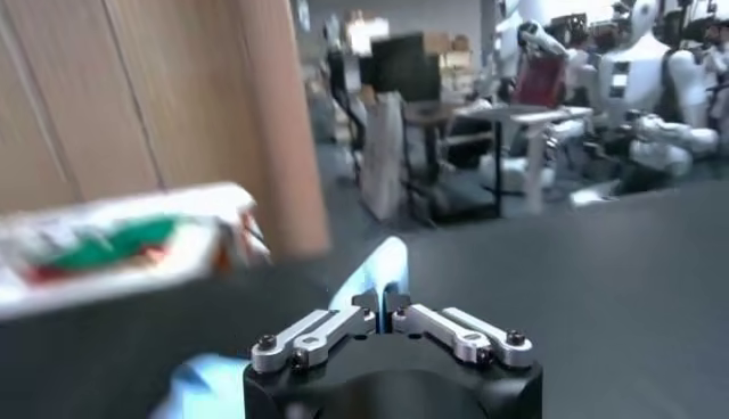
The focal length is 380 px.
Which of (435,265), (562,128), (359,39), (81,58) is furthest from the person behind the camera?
(359,39)

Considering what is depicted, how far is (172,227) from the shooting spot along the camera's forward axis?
771 mm

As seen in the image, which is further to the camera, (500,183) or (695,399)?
(500,183)

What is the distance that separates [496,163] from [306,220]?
141.3cm

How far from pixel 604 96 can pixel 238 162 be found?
1.818 metres

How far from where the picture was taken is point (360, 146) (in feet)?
12.618

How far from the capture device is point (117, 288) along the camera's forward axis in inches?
23.53

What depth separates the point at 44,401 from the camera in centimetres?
38.9

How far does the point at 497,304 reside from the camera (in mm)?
448

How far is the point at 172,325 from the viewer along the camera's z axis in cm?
48.6

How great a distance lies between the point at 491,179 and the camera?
3.064m

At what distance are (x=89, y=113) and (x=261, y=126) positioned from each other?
2.305ft

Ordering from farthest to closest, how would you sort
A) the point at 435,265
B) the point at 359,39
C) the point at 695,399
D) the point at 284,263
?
the point at 359,39 > the point at 284,263 > the point at 435,265 > the point at 695,399

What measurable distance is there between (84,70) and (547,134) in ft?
7.170

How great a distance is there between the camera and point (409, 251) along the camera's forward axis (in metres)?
0.596

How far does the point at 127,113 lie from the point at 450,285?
1.554m

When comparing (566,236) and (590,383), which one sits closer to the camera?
(590,383)

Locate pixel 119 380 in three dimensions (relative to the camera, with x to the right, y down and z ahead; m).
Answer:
(-0.268, 0.184, 0.403)

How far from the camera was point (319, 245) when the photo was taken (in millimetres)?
1659

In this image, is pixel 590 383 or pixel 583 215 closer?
pixel 590 383

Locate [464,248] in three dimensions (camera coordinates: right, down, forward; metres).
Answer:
(0.154, 0.059, 0.584)

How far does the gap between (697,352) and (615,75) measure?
1.839 meters

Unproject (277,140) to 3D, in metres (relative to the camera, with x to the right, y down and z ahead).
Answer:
(-0.400, -0.320, 1.700)
